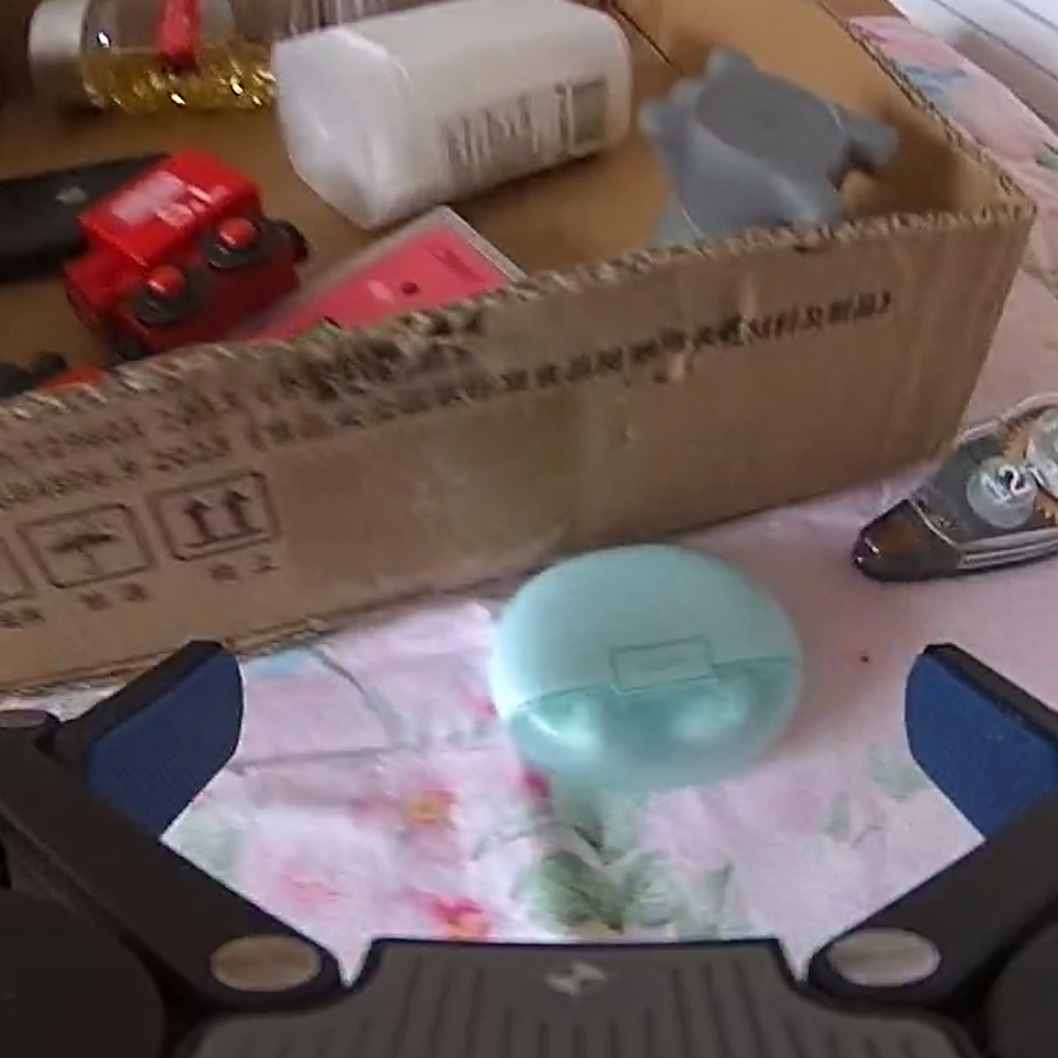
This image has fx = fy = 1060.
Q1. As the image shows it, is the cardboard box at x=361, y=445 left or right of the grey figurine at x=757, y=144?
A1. Left.

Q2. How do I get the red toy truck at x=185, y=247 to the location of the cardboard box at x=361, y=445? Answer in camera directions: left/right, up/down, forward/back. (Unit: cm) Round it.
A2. 5 cm to the right; 4 cm down; 5 cm back.

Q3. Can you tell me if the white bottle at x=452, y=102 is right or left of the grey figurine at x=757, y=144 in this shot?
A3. Left.

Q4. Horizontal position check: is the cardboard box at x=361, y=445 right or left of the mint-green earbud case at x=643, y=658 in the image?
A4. Left.

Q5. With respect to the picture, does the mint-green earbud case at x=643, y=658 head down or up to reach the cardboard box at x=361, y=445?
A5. Up.

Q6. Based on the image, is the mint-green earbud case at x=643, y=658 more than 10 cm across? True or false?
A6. False.

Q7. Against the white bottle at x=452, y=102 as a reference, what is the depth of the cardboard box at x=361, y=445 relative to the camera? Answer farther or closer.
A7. Closer.

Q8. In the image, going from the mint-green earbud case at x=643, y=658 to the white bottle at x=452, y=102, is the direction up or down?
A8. Up.

